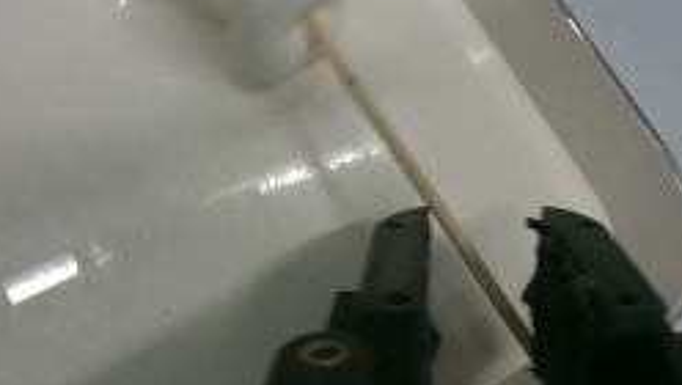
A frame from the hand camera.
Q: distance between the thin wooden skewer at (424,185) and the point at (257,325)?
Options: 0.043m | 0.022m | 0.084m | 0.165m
0.043m
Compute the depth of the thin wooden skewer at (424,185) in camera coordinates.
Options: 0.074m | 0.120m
0.120m
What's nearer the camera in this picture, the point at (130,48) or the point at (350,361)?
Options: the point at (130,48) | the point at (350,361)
the point at (350,361)
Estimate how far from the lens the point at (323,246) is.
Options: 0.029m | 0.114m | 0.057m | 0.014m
0.114m
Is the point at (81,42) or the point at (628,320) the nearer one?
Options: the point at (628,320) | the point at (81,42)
the point at (628,320)
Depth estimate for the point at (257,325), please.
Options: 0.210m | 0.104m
0.104m
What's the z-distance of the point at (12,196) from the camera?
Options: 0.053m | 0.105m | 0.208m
0.105m
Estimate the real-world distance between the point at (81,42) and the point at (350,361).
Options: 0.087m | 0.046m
0.087m
